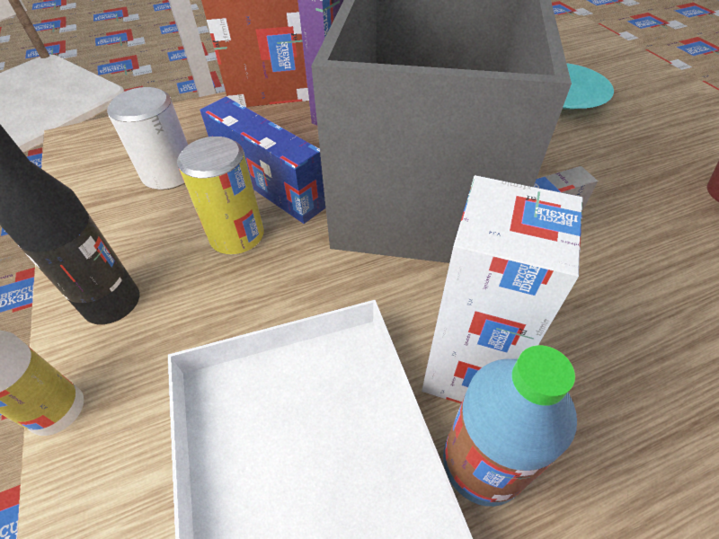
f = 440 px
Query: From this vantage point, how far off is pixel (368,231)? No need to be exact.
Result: 49 cm
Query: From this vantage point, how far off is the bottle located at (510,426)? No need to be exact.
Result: 26 cm
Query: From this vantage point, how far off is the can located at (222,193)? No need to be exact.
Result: 45 cm
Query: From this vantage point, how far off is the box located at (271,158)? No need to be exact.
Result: 51 cm
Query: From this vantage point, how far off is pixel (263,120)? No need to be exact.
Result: 54 cm
